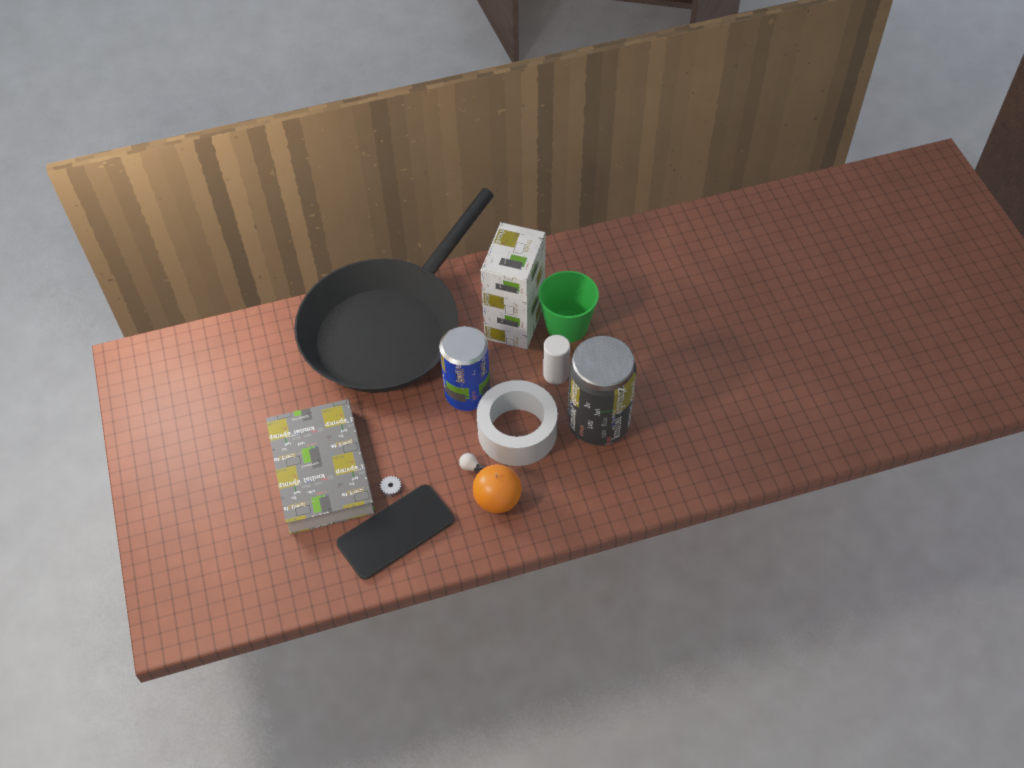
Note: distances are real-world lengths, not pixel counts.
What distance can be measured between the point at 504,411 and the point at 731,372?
1.107 ft

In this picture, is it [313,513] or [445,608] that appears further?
[445,608]

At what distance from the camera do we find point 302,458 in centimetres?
165.7

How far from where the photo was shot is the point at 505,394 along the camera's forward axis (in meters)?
1.697

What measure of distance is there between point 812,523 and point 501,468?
919 mm

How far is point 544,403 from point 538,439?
5.9 centimetres

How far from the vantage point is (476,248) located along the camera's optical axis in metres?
2.320

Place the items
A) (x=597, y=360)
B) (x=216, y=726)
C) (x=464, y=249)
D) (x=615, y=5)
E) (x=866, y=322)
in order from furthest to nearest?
(x=615, y=5) → (x=464, y=249) → (x=216, y=726) → (x=866, y=322) → (x=597, y=360)

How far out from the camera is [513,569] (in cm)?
160.0

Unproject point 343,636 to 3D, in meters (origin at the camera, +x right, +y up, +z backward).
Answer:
(-0.305, -0.457, -2.192)

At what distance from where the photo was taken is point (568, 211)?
2.313 m

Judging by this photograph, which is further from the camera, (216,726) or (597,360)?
(216,726)

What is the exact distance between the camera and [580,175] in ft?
7.353

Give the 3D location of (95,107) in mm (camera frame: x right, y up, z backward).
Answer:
(-1027, 682, -2986)

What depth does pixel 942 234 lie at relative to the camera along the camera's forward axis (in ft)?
6.264

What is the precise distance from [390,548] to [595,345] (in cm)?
38.3

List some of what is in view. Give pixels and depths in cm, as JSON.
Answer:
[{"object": "bulb", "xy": [470, 463], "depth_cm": 166.2}, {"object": "cup", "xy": [568, 301], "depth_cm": 181.7}]

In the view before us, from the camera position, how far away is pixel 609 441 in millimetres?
1687
